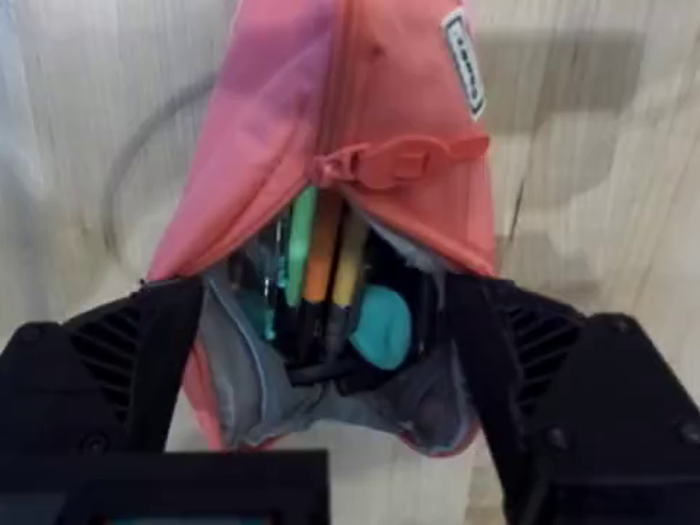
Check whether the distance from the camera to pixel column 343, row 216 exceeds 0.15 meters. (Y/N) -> Y
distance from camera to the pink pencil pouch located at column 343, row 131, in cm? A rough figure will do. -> 17
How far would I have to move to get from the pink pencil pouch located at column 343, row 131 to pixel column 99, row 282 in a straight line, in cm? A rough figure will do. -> 17
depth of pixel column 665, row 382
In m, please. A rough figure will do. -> 0.12
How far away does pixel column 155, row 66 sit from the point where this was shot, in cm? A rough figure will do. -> 23
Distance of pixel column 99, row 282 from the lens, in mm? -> 273
